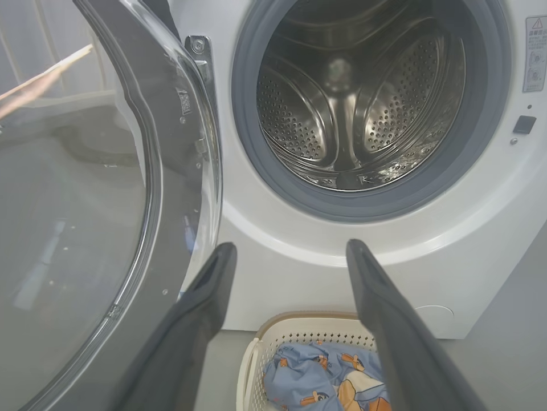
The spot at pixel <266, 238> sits 42.9cm from the camera.
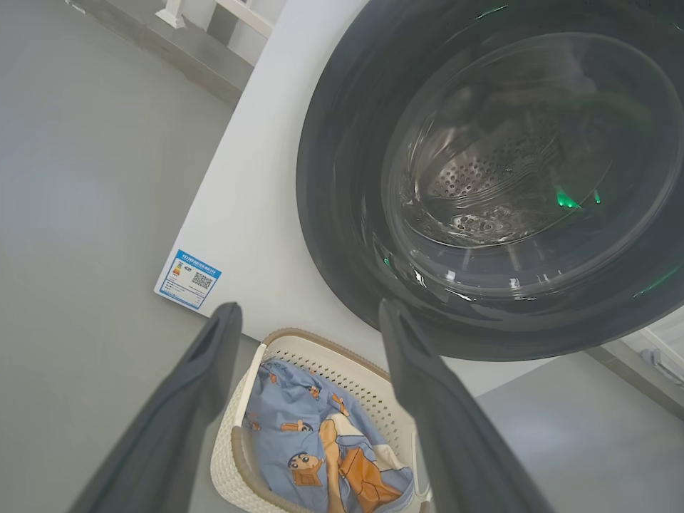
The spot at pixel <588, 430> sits 114.5cm from the camera.
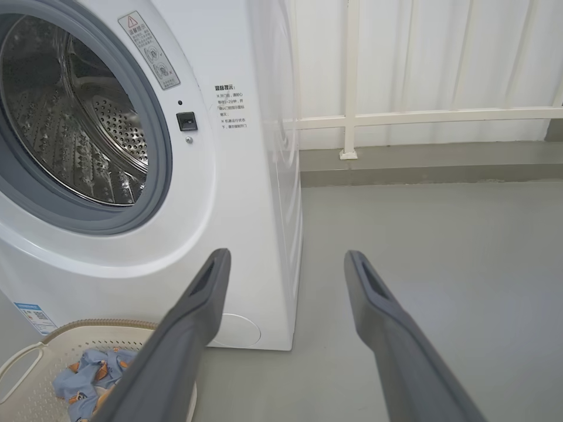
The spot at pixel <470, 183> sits 106.7cm from the camera.
